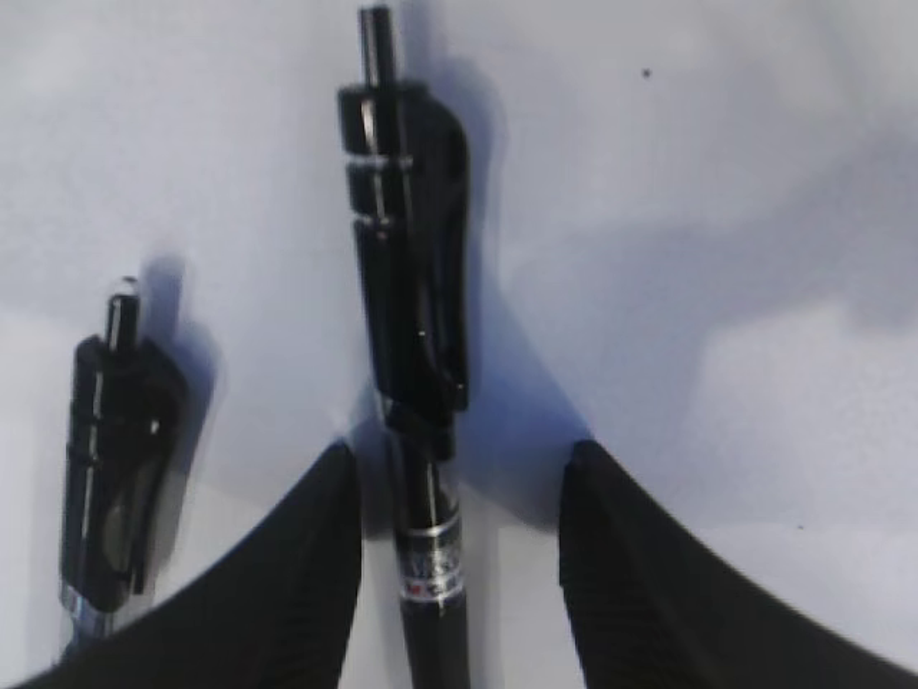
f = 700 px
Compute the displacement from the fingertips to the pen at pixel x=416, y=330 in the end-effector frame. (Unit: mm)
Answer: left 5 mm, up 31 mm, back 11 mm
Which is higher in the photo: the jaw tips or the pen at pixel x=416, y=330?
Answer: the pen at pixel x=416, y=330
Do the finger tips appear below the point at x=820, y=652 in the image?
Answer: no
